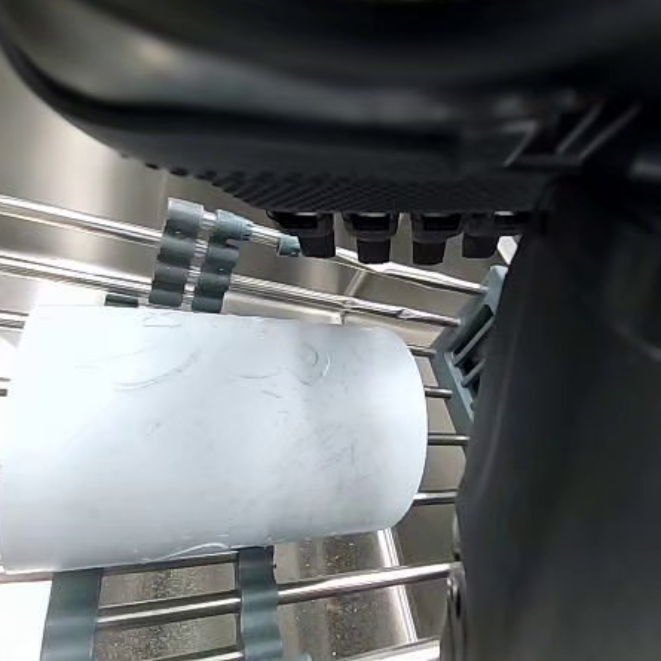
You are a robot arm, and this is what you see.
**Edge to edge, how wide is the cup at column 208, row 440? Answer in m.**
0.064 m

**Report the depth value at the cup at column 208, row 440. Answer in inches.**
4.4 in

